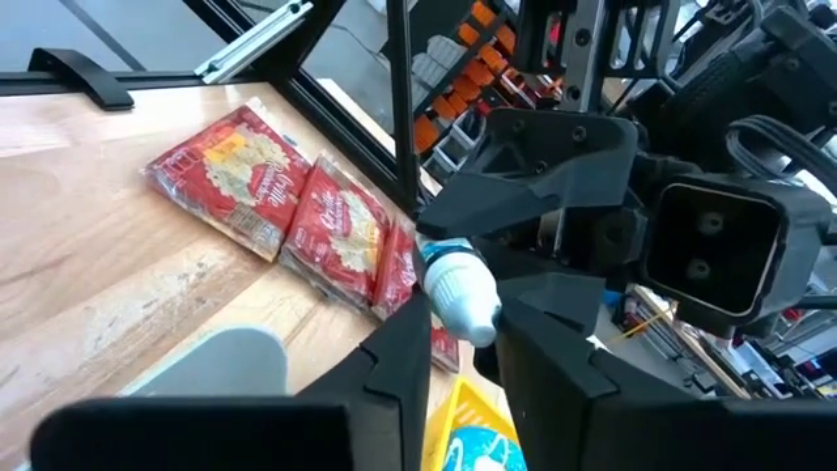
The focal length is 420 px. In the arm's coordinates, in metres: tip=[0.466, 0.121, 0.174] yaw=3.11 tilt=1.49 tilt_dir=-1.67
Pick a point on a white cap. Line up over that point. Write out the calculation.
White cap: at (461, 291)
Where the gripper would land: (461, 309)
Error right in the image: about -0.009 m
Error up in the image: about -0.010 m (measured parallel to the ground, though from here the point appears above the landing spot)
Image right, in the arm's axes = (cos(yaw), sin(yaw)) = (cos(3.11), sin(3.11)) = (-1.000, 0.032)
Image up, in the arm's axes = (-sin(yaw), cos(yaw)) = (-0.032, -1.000)
Move = error right * image right + error up * image up = -0.009 * (-1.000, 0.032) + (-0.010) * (-0.032, -1.000) = (0.009, 0.010) m
Target = tip + move = (0.466, 0.121) + (0.009, 0.010) = (0.475, 0.131) m
Length of the move = sqrt(0.009^2 + 0.010^2) = 0.013 m
Lined up already (within 0.02 m)? 0.013 < 0.02, so yes
